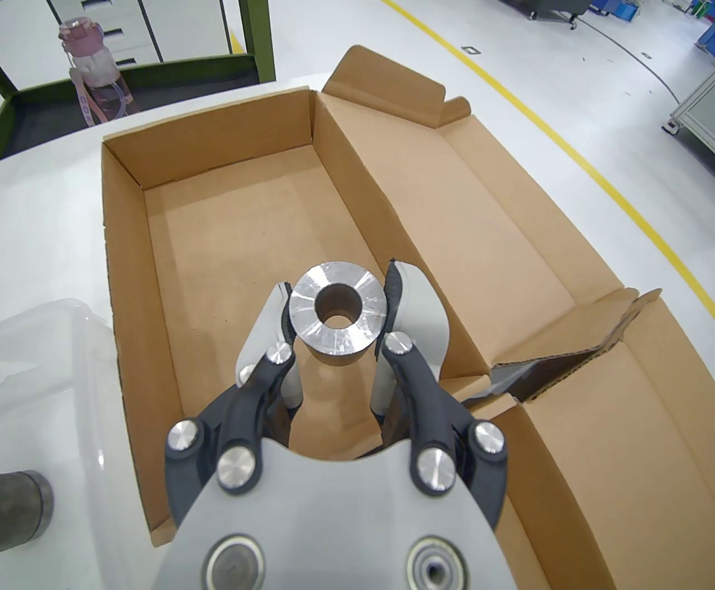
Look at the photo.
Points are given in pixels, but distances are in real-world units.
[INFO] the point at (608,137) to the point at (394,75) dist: 2070 millimeters.
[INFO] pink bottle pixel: (92,73)
